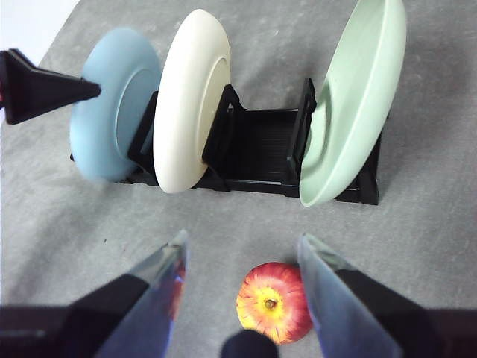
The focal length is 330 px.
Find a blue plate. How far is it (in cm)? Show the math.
Pixel: (121, 63)
Edge pixels: (92, 180), (133, 30)
Size in pixels = sqrt((133 - 92)^2 + (180 - 30)^2) = 156 px
Real size ≈ 18.4 cm
Distance = focal length * real size / size in pixels = 330 * 18.4 / 156 = 38.9 cm
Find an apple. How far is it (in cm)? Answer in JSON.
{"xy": [272, 307], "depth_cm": 28.8}
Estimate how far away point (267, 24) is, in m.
0.543
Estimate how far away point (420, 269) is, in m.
0.303
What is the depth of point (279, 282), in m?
0.287
